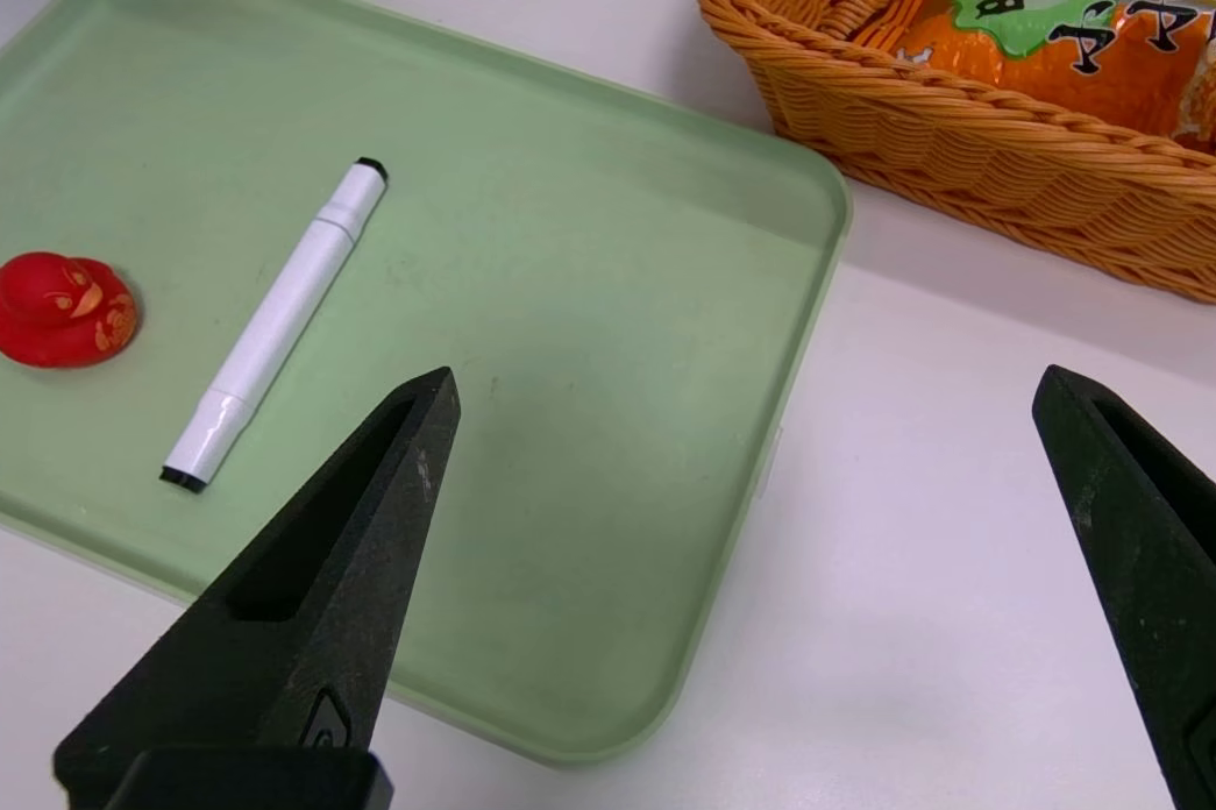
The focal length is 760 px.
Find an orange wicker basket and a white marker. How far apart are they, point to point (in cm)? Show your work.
Orange wicker basket: at (1213, 231), depth: about 27.1 cm
White marker: at (277, 324), depth: about 28.5 cm
Gap in the image plane: about 34.8 cm
Depth gap = 28.5 - 27.1 = 1.4 cm
Straight-line distance = sqrt(gap in the image plane^2 + depth gap^2) = sqrt(34.8^2 + 1.4^2) = 34.8 cm
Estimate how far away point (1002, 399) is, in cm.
30.5
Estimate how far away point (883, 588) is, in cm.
27.2
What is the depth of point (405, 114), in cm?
34.6
